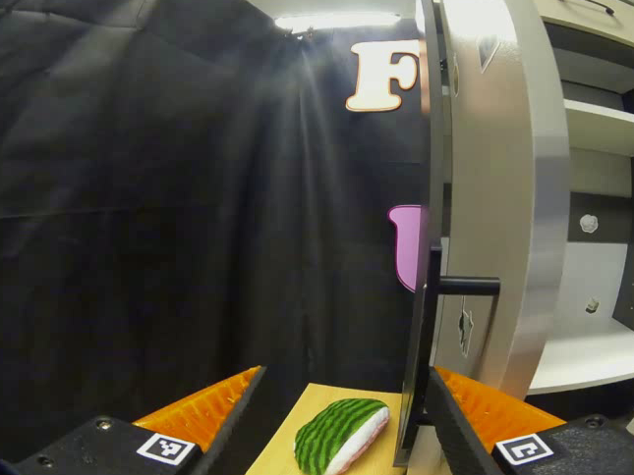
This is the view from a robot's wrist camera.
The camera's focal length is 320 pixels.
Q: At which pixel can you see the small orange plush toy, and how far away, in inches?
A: not found
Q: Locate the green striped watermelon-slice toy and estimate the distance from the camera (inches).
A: (x=339, y=437), 17.2 in
